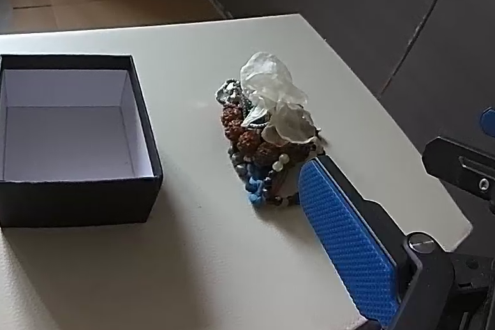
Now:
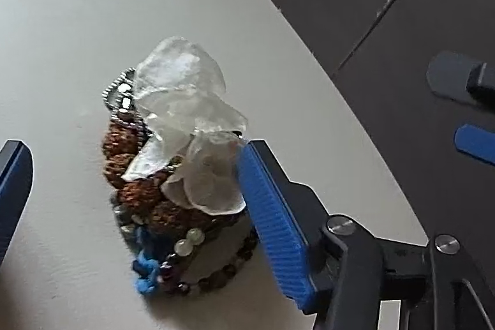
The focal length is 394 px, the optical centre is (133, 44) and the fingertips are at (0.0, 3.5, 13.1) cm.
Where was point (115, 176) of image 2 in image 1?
[232, 132]
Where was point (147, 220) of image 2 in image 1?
[253, 157]
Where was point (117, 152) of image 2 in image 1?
[232, 119]
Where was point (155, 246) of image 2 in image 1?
[260, 172]
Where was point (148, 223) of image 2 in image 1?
[254, 159]
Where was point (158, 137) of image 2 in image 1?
[258, 104]
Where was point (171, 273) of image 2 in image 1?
[271, 185]
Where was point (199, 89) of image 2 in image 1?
[279, 78]
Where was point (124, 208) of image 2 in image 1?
[239, 152]
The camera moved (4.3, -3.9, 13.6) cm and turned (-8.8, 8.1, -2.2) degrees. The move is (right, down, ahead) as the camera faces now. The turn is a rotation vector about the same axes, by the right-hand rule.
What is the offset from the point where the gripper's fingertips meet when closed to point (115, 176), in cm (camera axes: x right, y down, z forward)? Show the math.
In image 1: (232, 132)
Lens distortion: small
Without the rotation = (232, 132) rotated by (8.8, -8.1, 2.2) degrees = (171, 71)
Parallax in y = 71 - 176 = -105 px
Pixels from centre = 71 - 44 = 27 px
Depth = (focal length * move down - pixels from centre * move ahead) / parallax = (394 * (-3.9) - 27 * 13.6) / (-105) = (-1536.6 - 367.2) / (-105) = -1903.8 / (-105) = 18.1 cm
Right of the camera ≈ -0.9 cm
Down from the camera ≈ 6.4 cm
From the fingertips = (right, down, depth) - fingertips = (-0.9, 6.4, 18.1) - (0.0, 3.5, 13.1) = (-0.9, 2.9, 5.0) cm
Is that point where the fingertips would close? no
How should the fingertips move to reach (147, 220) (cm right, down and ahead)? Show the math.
In image 1: (253, 157)
Lens distortion: noticeable, but triangulation still works here
Without the rotation = (253, 157) rotated by (8.8, -8.1, 2.2) degrees = (188, 94)
Parallax in y = 94 - 220 = -126 px
Pixels from centre = 94 - 44 = 50 px
Depth = (focal length * move down - pixels from centre * move ahead) / parallax = (394 * (-3.9) - 50 * 13.6) / (-126) = (-1536.6 - 680) / (-126) = -2216.6 / (-126) = 17.6 cm
Right of the camera ≈ 0.7 cm
Down from the camera ≈ 8.5 cm
From the fingertips = (right, down, depth) - fingertips = (0.7, 8.5, 17.6) - (0.0, 3.5, 13.1) = (0.7, 5.0, 4.5) cm
Is that point where the fingertips would close? no
